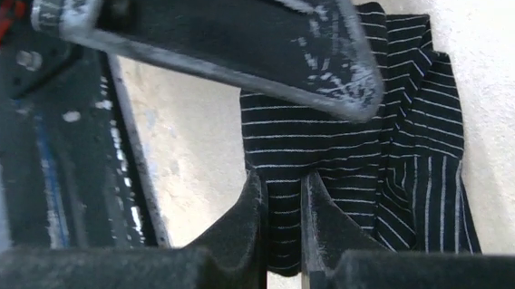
If the gripper were to line up with the dark striped cloth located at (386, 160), would it shift left or right? Tell me briefly.

Should be right.

Looking at this photo, what's the depth of the dark striped cloth? I need it in inches. No need to be exact. Tell me briefly.

Close to 6 inches.

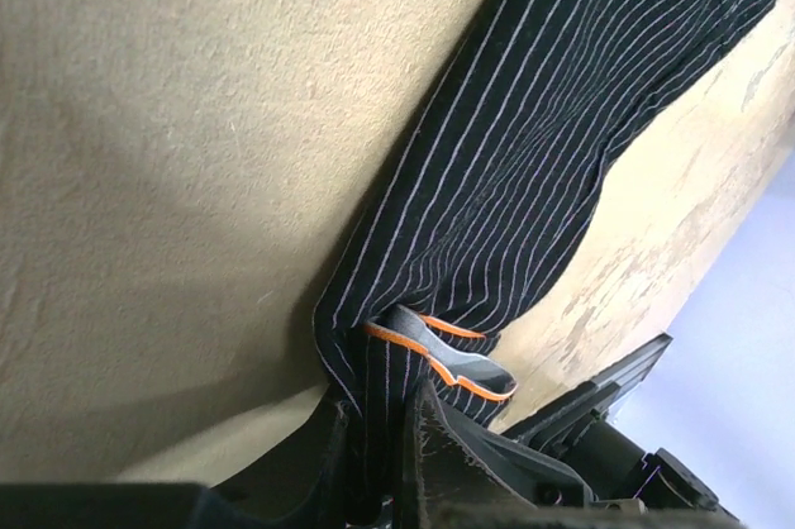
If the gripper were to line up with the cloth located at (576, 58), would it shift left or right? Tell me briefly.

Should be right.

Looking at this photo, what's the depth of the cloth? I need it in inches. No need to be exact. Tell me briefly.

Close to 6 inches.

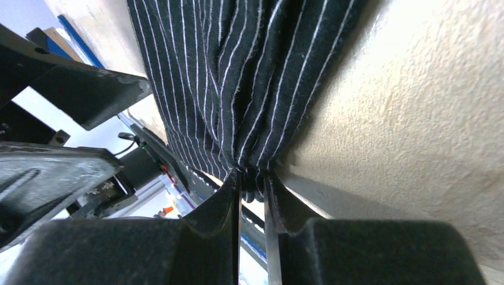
Looking at this photo, what's the depth of the cloth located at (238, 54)? I need it in inches. No need to be exact. Tell me briefly.

Close to 3 inches.

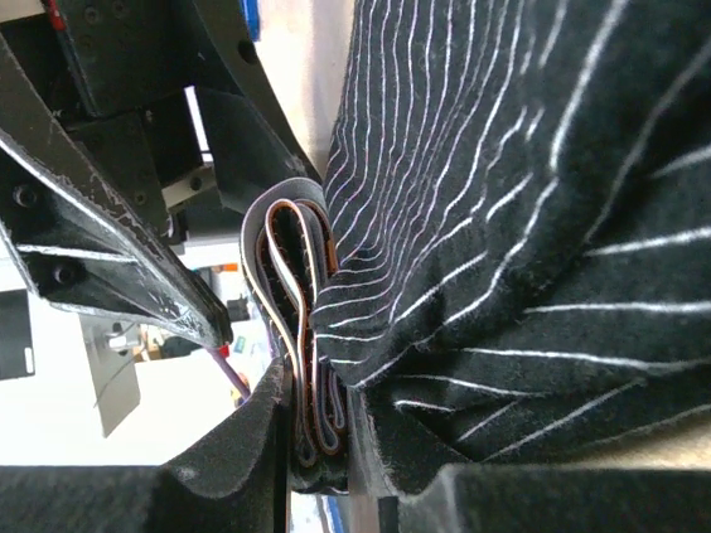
Looking at this photo, what's the depth of the cloth located at (586, 292)? I need it in inches. No need to be exact. Tell me briefly.

Close to 3 inches.

